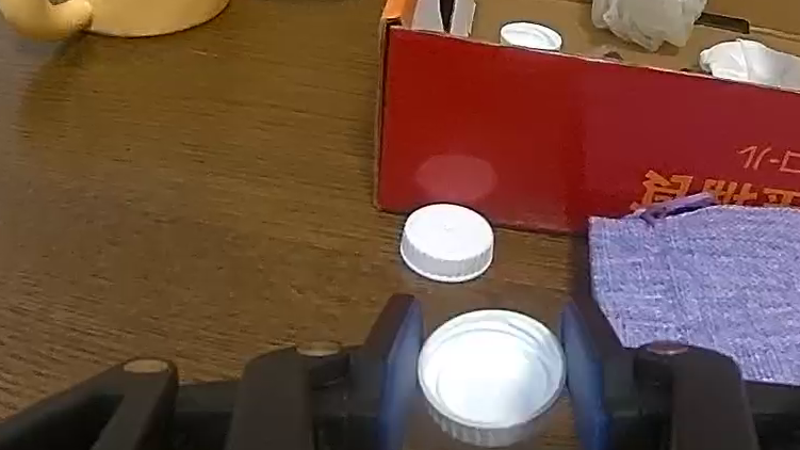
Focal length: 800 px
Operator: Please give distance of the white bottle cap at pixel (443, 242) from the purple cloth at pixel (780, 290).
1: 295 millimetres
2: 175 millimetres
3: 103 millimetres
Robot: 3
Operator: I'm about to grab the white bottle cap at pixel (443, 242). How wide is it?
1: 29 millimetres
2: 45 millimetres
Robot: 1
